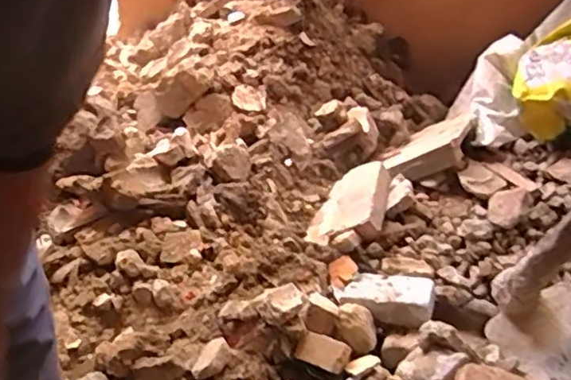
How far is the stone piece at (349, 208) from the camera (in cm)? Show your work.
Opposite edges: (379, 161), (326, 246)
Actual size ≈ 18.8 cm
Apparent size = √((379 − 326)² + (246 − 161)²) = 100 px
Focal length ≈ 620 px
Distance from the camera = focal length × actual size ÷ apparent size = 620 × 18.8 ÷ 100 = 116.6 cm
